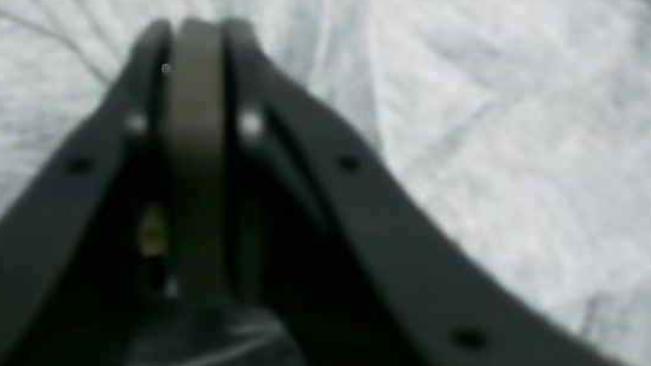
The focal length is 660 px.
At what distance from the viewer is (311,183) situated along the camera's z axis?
0.282 feet

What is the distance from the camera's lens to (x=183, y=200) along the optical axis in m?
0.098

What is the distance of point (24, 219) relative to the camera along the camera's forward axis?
73 mm

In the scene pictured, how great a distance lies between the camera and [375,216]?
7.9cm

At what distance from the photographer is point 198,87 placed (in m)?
0.099

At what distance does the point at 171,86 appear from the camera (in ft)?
0.323

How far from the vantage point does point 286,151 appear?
9.3 centimetres
